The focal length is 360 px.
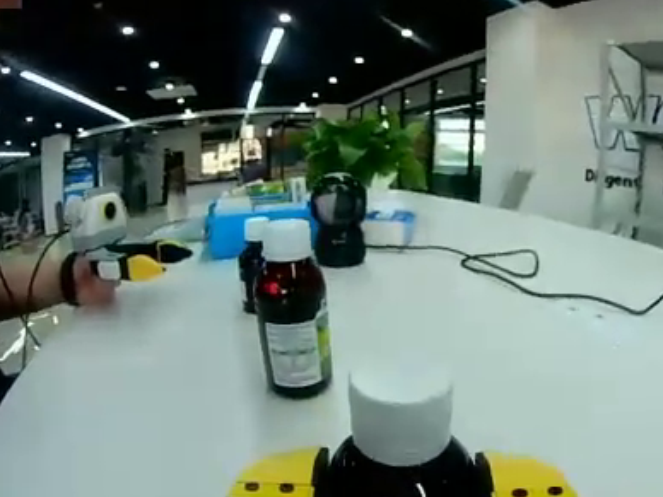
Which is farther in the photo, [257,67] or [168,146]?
[168,146]

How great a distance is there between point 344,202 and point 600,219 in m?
1.915

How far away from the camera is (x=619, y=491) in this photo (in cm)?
10.8

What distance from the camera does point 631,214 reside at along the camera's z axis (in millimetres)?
1817

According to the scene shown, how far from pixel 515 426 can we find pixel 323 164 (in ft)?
2.518

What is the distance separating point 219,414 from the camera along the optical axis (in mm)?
217

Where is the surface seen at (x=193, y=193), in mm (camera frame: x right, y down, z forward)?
(-1876, -743, 4609)

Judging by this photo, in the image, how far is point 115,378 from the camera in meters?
0.255

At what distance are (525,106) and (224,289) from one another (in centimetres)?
290.8

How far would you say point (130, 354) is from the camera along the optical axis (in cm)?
29.6

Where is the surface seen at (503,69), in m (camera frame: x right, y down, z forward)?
(1.417, -1.645, 2.673)

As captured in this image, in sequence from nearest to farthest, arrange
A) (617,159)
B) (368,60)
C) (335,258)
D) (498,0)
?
(335,258), (617,159), (498,0), (368,60)

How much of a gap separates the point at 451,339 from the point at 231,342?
0.203 metres

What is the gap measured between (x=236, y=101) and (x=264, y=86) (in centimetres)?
73.2

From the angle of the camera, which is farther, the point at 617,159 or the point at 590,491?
the point at 617,159

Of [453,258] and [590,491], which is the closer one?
[590,491]

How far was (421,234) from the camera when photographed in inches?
29.91

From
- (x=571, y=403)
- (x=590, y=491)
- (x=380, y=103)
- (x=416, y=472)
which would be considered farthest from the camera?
(x=380, y=103)

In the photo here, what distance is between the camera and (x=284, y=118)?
6429mm

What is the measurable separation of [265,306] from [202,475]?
110mm

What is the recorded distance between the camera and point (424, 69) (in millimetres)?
4775

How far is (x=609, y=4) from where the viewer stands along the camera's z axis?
5.571ft

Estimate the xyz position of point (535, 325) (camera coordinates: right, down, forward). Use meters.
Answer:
(0.202, 0.076, 0.314)
